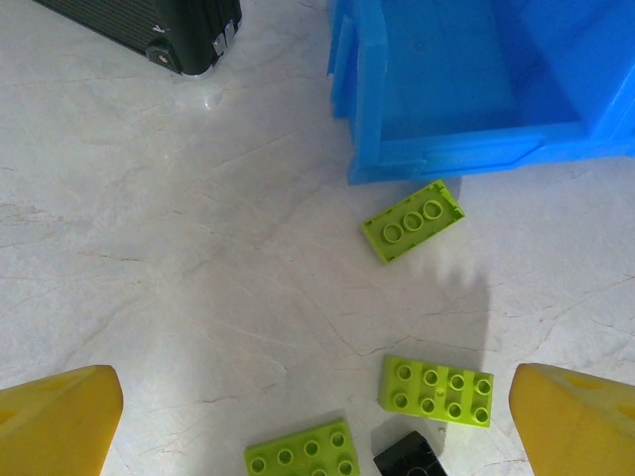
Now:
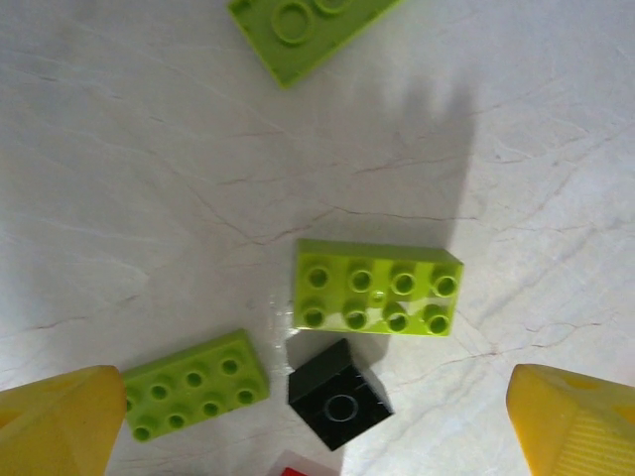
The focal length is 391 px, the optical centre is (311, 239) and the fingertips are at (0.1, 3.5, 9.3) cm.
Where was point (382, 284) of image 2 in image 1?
[443, 382]
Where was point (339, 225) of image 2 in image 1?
[410, 348]
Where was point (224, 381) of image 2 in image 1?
[332, 452]
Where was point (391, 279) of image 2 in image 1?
[449, 378]
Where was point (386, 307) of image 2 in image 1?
[446, 400]
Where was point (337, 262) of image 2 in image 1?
[416, 363]
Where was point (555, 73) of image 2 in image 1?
[530, 269]
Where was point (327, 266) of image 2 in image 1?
[410, 365]
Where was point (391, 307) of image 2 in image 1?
[450, 399]
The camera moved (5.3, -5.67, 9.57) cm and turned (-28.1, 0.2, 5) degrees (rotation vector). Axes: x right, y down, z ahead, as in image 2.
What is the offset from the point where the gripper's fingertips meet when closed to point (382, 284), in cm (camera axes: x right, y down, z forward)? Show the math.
Match in image 1: (443, 382)
Lens distortion: small
Without the rotation = (443, 382) rotated by (28.1, -0.2, -5) degrees = (439, 173)
Disparity in y = 173 - 284 = -111 px
Pixels from centre = 173 - 239 = -66 px
Depth = (focal length * move down - pixels from centre * move ahead) / disparity = (391 * (-5.67) - (-66) * 9.57) / (-111) = (-2216.97 - (-631.62)) / (-111) = -1585.35 / (-111) = 14.3 cm
Right of the camera = (x - centre x) * depth / focal length = (382 - 311) * 14.3 / 391 = 2.6 cm
Down from the camera = (y - centre y) * depth / focal length = (284 - 239) * 14.3 / 391 = 1.6 cm
From the fingertips = (right, down, depth) - fingertips = (2.6, 1.6, 14.3) - (0.1, 3.5, 9.3) = (2.5, -1.9, 5.0) cm
Would closing now pinch that exact spot? no
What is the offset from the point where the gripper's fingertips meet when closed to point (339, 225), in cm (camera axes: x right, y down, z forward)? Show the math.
Match in image 1: (410, 348)
Lens distortion: small
Without the rotation = (410, 348) rotated by (28.1, -0.2, -5) degrees = (408, 143)
Disparity in y = 143 - 225 = -82 px
Pixels from centre = 143 - 239 = -96 px
Depth = (focal length * move down - pixels from centre * move ahead) / disparity = (391 * (-5.67) - (-96) * 9.57) / (-82) = (-2216.97 - (-918.72)) / (-82) = -1298.25 / (-82) = 15.8 cm
Right of the camera = (x - centre x) * depth / focal length = (339 - 311) * 15.8 / 391 = 1.1 cm
Down from the camera = (y - centre y) * depth / focal length = (225 - 239) * 15.8 / 391 = -0.6 cm
From the fingertips = (right, down, depth) - fingertips = (1.1, -0.6, 15.8) - (0.1, 3.5, 9.3) = (1.0, -4.1, 6.5) cm
Would closing now pinch that exact spot? no
